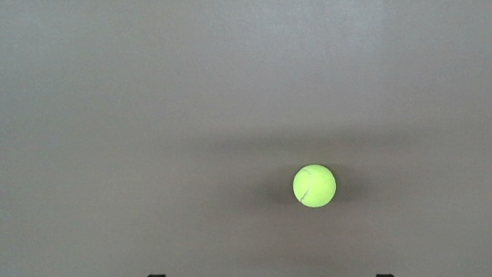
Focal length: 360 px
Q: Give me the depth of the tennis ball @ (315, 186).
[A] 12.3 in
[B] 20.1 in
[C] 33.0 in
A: [B] 20.1 in
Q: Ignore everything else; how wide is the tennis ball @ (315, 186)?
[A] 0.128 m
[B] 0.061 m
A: [B] 0.061 m
